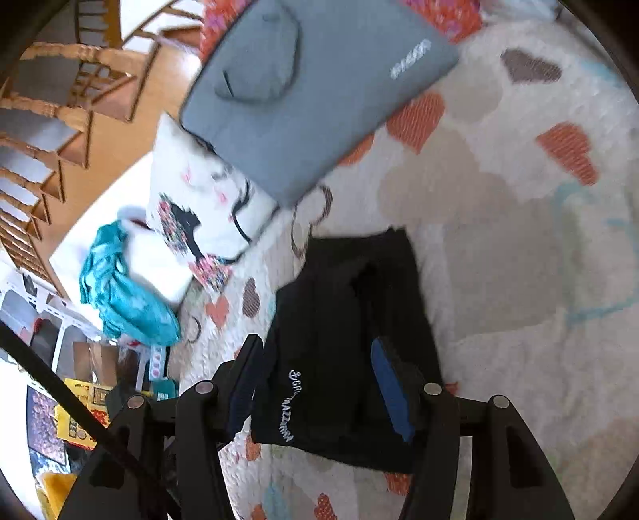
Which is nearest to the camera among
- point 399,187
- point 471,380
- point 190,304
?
point 471,380

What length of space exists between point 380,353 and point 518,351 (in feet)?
0.319

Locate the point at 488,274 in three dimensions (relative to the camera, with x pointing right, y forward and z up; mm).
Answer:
(119, 139, 0)

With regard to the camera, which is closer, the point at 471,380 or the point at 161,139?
the point at 471,380

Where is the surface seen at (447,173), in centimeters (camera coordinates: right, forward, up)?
(11.8, 18.4, 9.0)

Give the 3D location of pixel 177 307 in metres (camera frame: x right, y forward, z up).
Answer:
(-0.495, 0.773, -0.119)

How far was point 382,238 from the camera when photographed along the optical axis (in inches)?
7.91

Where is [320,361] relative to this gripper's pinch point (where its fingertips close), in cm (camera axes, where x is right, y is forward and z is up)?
(0.2, 4.5, -2.9)

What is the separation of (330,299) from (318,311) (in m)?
0.014

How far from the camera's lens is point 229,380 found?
0.268 ft

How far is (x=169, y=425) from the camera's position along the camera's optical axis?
0.061 metres

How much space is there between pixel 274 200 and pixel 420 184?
0.958ft

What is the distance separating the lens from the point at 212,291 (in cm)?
60.5

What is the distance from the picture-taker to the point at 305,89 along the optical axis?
0.898 ft

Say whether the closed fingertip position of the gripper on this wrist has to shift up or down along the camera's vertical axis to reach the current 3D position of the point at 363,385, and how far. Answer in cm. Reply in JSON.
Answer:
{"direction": "down", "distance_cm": 3.5}

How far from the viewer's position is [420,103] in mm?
226

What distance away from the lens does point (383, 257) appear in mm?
190

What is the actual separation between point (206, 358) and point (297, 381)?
499mm

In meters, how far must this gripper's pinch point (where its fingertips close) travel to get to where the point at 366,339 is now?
0.045

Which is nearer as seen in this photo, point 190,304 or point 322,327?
point 322,327

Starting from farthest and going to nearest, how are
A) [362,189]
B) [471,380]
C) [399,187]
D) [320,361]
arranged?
[362,189], [399,187], [320,361], [471,380]

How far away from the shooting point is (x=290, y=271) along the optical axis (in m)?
0.370

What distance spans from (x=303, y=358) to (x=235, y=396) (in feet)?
0.382

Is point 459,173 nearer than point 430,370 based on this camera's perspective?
No

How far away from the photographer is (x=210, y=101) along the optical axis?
0.984 ft

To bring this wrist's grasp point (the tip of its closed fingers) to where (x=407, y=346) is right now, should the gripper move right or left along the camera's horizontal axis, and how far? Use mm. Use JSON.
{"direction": "right", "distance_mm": 60}

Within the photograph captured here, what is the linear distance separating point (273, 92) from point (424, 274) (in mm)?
321
